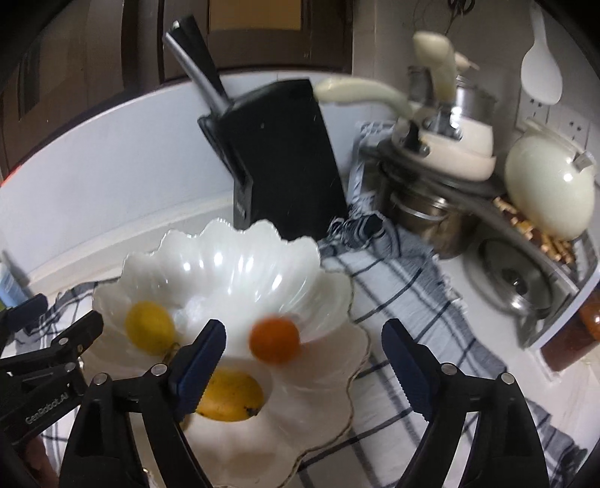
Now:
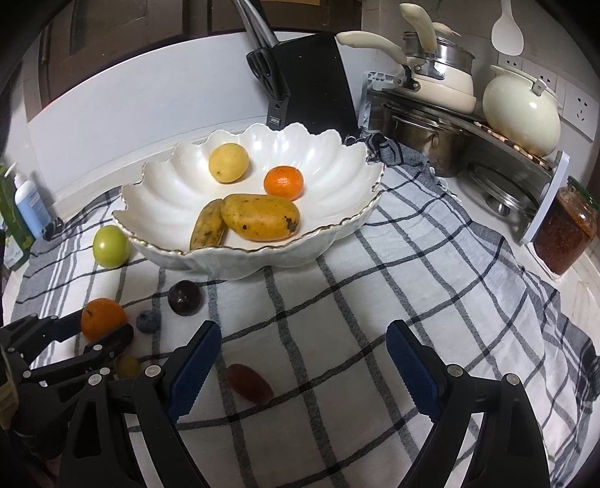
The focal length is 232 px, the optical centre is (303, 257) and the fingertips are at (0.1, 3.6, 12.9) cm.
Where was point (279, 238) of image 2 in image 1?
[241, 420]
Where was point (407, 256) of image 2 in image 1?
[386, 419]
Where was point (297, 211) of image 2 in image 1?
[260, 396]
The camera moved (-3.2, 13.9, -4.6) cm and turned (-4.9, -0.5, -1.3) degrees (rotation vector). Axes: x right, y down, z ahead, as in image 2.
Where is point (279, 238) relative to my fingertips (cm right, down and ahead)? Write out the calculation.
Match in image 1: (241, 420)
Lens distortion: too large to triangulate
Depth ≈ 20.8 cm
Right of the camera = (x − centre x) × depth ÷ focal length = (279 − 303) × 20.8 ÷ 232 = -2.2 cm
Down from the camera = (y − centre y) × depth ÷ focal length = (238 − 257) × 20.8 ÷ 232 = -1.7 cm
From the fingertips = (right, down, depth) − fingertips = (-2.2, -1.7, 20.8) − (0.1, 3.6, 12.9) = (-2.3, -5.3, 7.9) cm
Would the fingertips close on that exact spot? no
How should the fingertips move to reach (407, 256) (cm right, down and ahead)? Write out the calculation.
Match in image 1: (386, 419)
Lens distortion: too large to triangulate
Depth ≈ 22.3 cm
Right of the camera ≈ 10.7 cm
Down from the camera ≈ -0.2 cm
From the fingertips = (right, down, depth) − fingertips = (10.7, -0.2, 22.3) − (0.1, 3.6, 12.9) = (10.6, -3.8, 9.4) cm
Would the fingertips close on that exact spot? no
